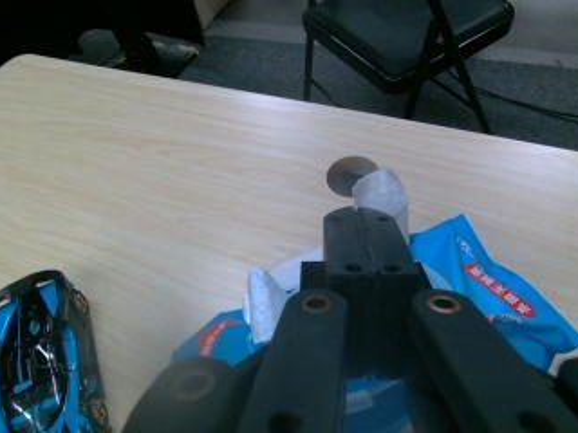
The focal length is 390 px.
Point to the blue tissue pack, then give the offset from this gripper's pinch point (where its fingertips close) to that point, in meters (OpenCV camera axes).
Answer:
(501, 298), offset (0.110, 0.043, 0.116)

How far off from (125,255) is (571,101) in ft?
4.780

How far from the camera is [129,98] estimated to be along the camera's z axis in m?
0.494

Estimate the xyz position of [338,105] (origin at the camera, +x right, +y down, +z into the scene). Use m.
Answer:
(0.173, -0.382, 1.341)

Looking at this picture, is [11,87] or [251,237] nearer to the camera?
[251,237]

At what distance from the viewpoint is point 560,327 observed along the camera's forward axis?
0.213 metres

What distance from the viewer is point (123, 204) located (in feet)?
1.289

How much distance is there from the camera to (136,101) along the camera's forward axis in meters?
0.486

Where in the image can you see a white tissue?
(382, 192)

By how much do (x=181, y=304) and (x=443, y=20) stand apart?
72.1cm

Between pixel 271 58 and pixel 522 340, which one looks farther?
pixel 271 58

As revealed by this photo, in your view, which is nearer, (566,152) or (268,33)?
(566,152)

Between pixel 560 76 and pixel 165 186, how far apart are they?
4.887 feet

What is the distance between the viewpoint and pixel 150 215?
378 mm

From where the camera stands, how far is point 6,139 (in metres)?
0.487

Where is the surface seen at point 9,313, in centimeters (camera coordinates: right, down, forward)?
(-20.7, 7.2, 30.9)

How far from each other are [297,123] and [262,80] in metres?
1.233

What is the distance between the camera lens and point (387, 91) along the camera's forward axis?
2.741 ft

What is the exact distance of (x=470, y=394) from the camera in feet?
0.161
